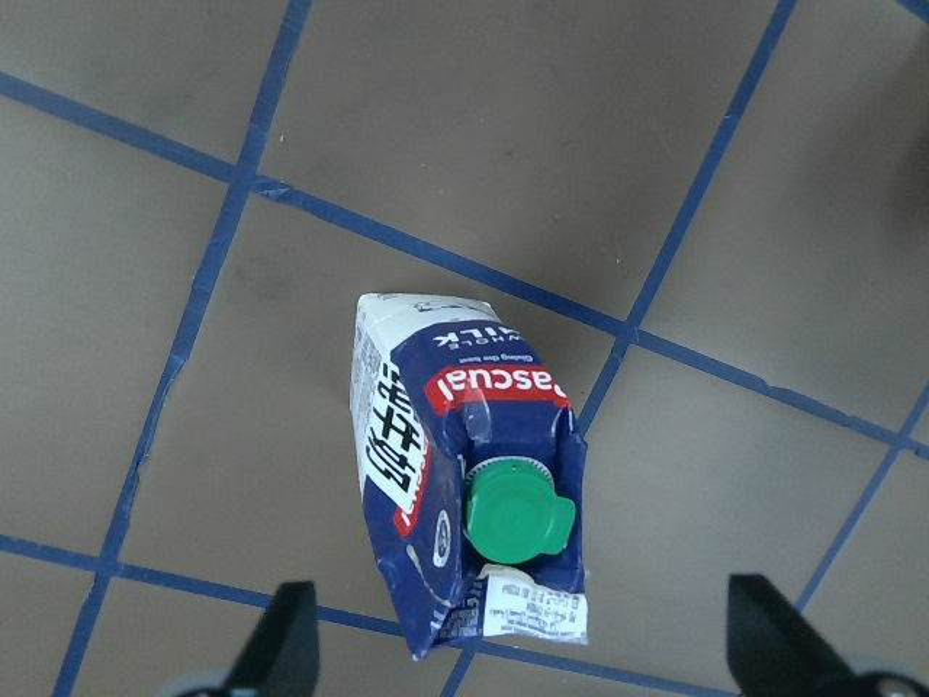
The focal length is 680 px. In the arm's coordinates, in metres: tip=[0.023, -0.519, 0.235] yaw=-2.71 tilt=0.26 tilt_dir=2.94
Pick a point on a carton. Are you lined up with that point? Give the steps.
Carton: pixel (473, 488)
Spot straight below the gripper: (472, 496)
Gap right in the picture ~ 0.000 m
Gap up in the picture ~ 0.001 m
Picture right, in the arm's axes = (cos(yaw), sin(yaw)) = (cos(-2.71), sin(-2.71)) = (-0.908, -0.418)
Picture up, in the arm's axes = (-sin(yaw), cos(yaw)) = (0.418, -0.908)
Move = gap right * picture right + gap up * picture up = 0.000 * (-0.908, -0.418) + 0.001 * (0.418, -0.908) = (0.000, -0.001) m
New position = tip + move = (0.023, -0.519) + (0.000, -0.001) = (0.023, -0.520) m
Length of the move = sqrt(0.000**2 + (-0.001)**2) = 0.001 m
Lined up (within 0.02 m)? 0.001 < 0.02, so yes
